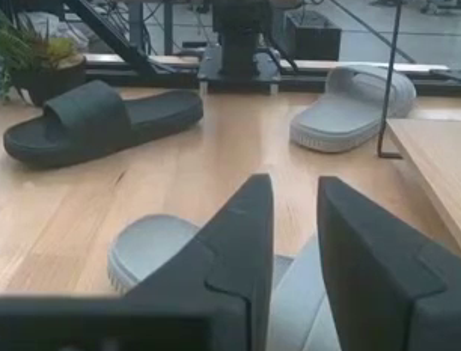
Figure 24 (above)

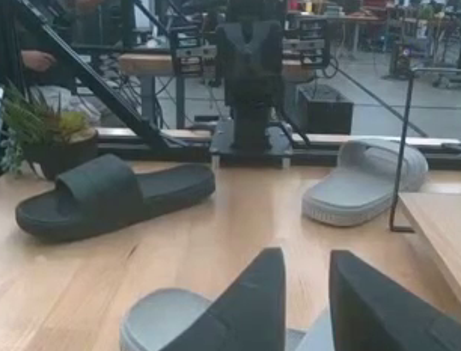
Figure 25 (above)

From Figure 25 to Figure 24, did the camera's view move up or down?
down

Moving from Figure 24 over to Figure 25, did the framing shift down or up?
up

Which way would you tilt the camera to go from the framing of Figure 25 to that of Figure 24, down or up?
down

